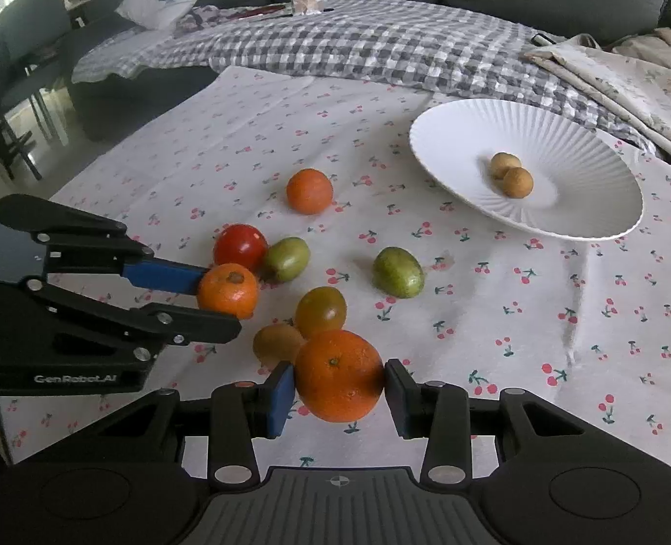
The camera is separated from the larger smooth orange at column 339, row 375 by 12.9 centimeters.
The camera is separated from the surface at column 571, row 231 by 22.4 centimeters.
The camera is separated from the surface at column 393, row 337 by 21.0 centimeters.
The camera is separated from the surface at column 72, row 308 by 11.4 centimeters.
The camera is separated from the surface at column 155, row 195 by 34.3 centimeters.
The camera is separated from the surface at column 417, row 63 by 43.2 centimeters.
